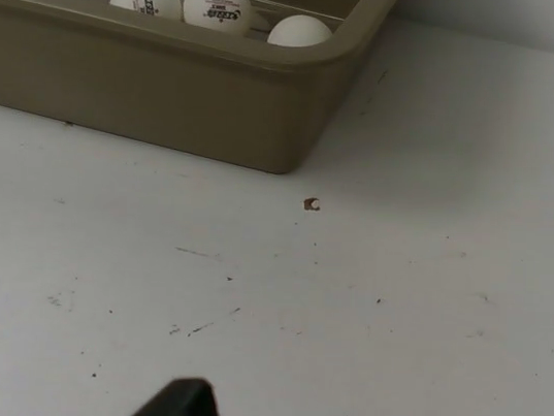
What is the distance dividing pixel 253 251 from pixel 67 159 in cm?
11.4

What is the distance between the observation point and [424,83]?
1.838ft

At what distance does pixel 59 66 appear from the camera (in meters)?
0.476

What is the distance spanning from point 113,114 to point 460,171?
0.593 ft

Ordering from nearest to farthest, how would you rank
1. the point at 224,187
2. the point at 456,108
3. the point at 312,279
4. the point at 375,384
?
1. the point at 375,384
2. the point at 312,279
3. the point at 224,187
4. the point at 456,108

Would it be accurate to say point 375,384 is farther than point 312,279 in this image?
No

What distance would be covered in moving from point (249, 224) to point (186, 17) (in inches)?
5.97

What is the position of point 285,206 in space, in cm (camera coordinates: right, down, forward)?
(0.4, -0.1, 47.1)

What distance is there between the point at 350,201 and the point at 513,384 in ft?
0.437

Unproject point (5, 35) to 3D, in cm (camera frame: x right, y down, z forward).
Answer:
(-12.7, -8.2, 47.2)

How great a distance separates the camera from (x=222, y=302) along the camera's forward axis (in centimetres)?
42.2

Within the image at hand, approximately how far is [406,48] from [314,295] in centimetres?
23.0

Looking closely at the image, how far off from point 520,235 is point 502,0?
0.207m

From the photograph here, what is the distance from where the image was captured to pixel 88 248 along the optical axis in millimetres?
448

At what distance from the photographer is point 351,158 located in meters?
0.502

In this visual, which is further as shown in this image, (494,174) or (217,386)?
(494,174)

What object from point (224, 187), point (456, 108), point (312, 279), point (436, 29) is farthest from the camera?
point (436, 29)

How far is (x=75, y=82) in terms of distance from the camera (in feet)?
1.582

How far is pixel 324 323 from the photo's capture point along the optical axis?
1.353ft

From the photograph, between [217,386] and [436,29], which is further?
[436,29]

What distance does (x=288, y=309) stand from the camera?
41.9 centimetres

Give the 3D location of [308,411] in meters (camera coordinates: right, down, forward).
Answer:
(0.013, 0.081, 0.378)

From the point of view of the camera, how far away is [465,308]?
418 mm
